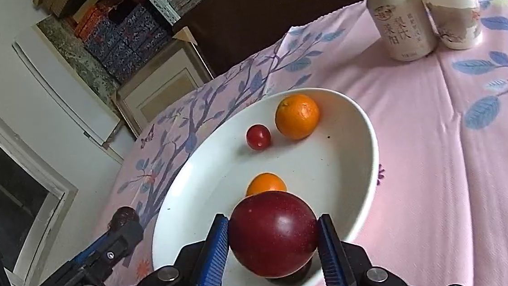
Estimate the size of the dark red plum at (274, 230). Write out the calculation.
True size ≈ 3.8 cm
Opposite edges: (236, 206), (312, 255)
Size in pixels = √((312 - 236)² + (255 - 206)²) = 90 px
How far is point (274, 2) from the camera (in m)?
0.965
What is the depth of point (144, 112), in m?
1.360
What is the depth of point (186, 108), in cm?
56.9
